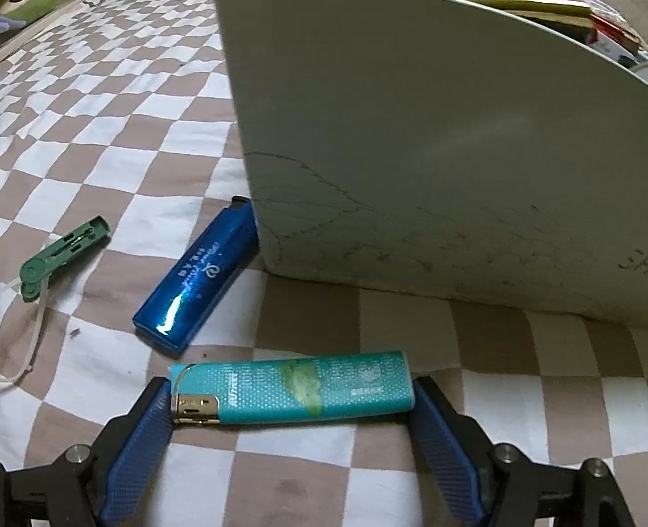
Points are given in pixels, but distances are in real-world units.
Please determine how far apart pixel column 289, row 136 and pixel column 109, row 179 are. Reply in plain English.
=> About 13.6 centimetres.
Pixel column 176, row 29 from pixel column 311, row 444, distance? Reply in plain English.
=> About 46.0 centimetres, straight-line.
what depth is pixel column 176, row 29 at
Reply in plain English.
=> I'd estimate 33.7 centimetres.
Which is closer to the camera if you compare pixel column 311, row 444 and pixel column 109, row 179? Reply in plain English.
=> Looks like pixel column 311, row 444.
